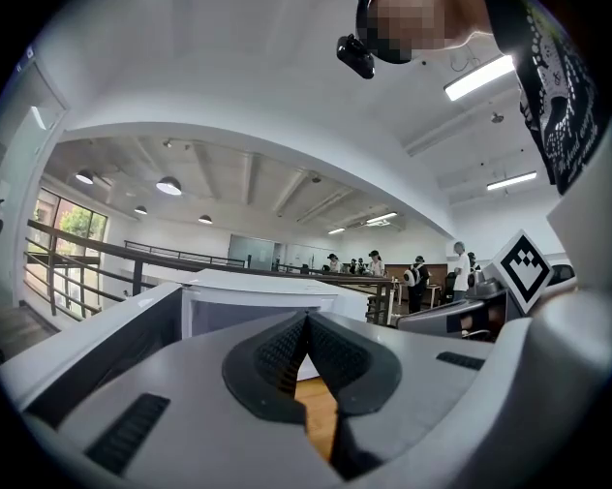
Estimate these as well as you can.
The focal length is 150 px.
Is the microwave seen at (249, 295) further away from the camera than the point at (345, 303)?
a) Yes b) No
b)

Is the point at (323, 165) further away from the camera than the point at (374, 125)?
a) No b) Yes
a)

Is the point at (337, 173) further away from the camera than the point at (290, 294)?
a) Yes b) No
a)

Is the point at (359, 171) further away from the camera than the point at (181, 322)?
a) Yes b) No
a)

